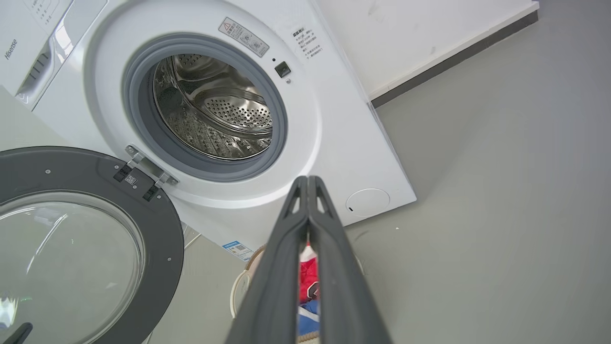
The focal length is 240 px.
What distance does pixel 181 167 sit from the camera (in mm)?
594

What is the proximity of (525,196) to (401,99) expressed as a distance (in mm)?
641

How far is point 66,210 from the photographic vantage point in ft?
1.43

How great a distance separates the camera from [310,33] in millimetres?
369

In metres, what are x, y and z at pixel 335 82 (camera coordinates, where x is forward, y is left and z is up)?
(0.418, -0.058, 0.156)

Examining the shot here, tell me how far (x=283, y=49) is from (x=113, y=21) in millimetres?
287

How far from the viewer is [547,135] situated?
0.55m

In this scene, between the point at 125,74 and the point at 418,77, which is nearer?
the point at 125,74

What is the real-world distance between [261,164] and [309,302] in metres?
0.34

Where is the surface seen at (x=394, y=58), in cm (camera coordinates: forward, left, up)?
(93.8, -36.5, 45.1)

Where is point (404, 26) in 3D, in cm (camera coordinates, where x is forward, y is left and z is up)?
(86.7, -38.0, 53.6)

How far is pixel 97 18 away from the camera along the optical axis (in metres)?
0.36

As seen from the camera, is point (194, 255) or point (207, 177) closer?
point (207, 177)

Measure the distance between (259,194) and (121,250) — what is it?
32.5cm

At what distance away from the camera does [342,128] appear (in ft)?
1.57

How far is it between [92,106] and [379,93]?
96.7cm

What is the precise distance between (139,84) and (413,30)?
3.023ft

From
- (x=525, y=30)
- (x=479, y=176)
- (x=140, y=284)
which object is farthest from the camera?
(x=525, y=30)

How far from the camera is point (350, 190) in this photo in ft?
1.94

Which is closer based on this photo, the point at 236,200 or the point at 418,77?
the point at 236,200

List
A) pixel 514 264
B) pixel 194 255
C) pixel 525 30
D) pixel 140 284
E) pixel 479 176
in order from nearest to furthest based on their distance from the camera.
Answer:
pixel 514 264
pixel 140 284
pixel 479 176
pixel 525 30
pixel 194 255

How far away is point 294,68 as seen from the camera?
42.1 cm

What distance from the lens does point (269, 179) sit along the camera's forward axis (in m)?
0.60
